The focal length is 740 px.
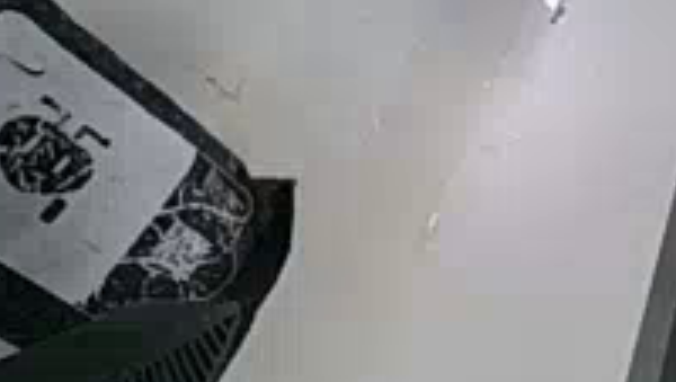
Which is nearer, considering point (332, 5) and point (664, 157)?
point (332, 5)

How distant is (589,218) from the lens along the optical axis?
38.6 cm

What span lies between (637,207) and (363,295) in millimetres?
197

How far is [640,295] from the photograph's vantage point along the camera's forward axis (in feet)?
1.330

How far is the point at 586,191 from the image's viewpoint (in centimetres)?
38.8

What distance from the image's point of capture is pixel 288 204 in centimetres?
26.4

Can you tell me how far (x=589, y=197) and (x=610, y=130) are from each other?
46mm

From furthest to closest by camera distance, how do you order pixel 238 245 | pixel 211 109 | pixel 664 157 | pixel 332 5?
pixel 664 157 → pixel 332 5 → pixel 211 109 → pixel 238 245

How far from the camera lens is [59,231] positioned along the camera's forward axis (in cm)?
22.7

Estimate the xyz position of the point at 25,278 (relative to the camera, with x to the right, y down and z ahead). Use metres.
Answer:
(-0.083, 0.023, 0.223)

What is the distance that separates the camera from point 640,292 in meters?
0.406

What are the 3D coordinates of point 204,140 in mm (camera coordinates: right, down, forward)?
(-42, -17, 252)

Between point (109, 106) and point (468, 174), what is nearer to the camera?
point (109, 106)

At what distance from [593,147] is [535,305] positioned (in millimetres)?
99

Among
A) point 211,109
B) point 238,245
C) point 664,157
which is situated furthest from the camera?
point 664,157

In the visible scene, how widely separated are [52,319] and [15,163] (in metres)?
0.044

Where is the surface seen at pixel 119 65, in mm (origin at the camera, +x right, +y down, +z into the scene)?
(-65, -39, 239)

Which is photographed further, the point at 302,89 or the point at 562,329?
the point at 562,329

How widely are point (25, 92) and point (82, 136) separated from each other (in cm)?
1.9

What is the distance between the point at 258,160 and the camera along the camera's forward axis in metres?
0.286

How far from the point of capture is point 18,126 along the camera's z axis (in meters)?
0.222

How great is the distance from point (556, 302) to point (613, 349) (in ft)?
0.176

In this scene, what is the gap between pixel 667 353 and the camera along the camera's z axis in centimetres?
163.9
